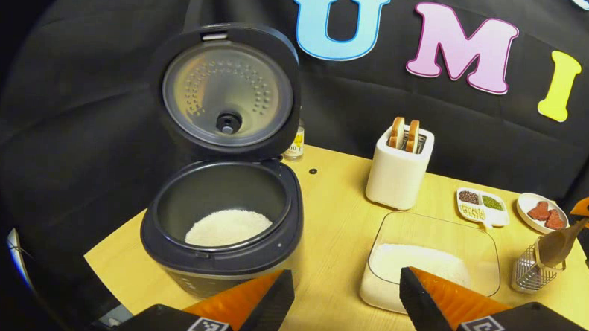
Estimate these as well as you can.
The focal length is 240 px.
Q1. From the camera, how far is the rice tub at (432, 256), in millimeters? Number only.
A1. 346

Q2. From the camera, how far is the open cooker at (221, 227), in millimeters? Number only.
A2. 392

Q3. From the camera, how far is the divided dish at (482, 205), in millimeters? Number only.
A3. 483

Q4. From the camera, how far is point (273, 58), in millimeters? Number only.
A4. 273

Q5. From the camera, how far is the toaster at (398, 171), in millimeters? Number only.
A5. 465

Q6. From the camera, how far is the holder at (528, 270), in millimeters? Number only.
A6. 232

